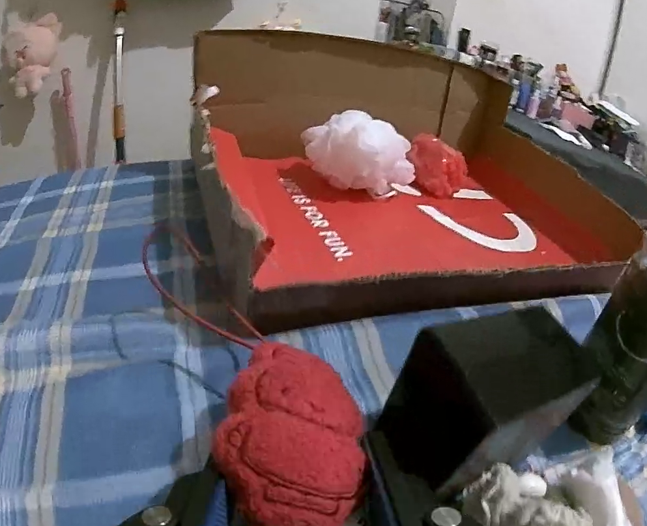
### Find the depth of pixel column 331, row 287. A rough figure will do.
179 millimetres.

### Identify the one closer to the camera: pixel column 635, row 255 or pixel column 6, row 238.
Pixel column 635, row 255.

### Please report the distance between the lens and pixel column 322, row 313. A rough figure will do.
190 millimetres.

### How far off is pixel column 70, row 458 from whoever took this picture? A rough figure will do.
119 millimetres.

### From pixel column 6, row 238, how far is pixel column 373, row 474? A rough figure will do.
313 millimetres.

